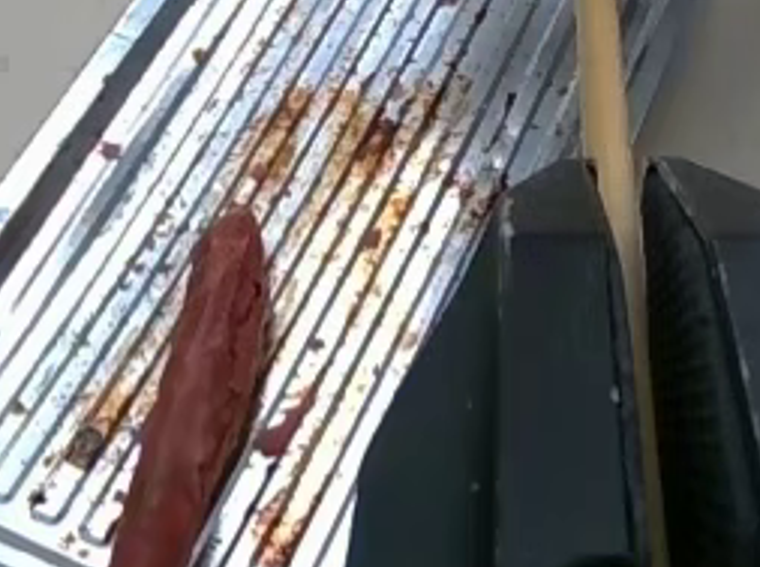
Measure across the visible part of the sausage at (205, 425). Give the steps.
Physical span ≈ 2.2 cm
Edge pixels: (150, 409), (246, 437)
Apparent span = √((246 - 150)² + (437 - 409)²) = 100 px
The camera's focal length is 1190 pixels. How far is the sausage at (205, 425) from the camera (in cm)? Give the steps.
Depth = focal length × physical span / apparent span = 1190 × 2.2 / 100 = 26.2 cm
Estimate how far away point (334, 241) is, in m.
0.297
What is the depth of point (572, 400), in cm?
6.5
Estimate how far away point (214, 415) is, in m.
0.261
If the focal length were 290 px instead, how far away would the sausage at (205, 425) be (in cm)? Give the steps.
Depth = focal length × physical span / apparent span = 290 × 2.2 / 100 = 6.4 cm
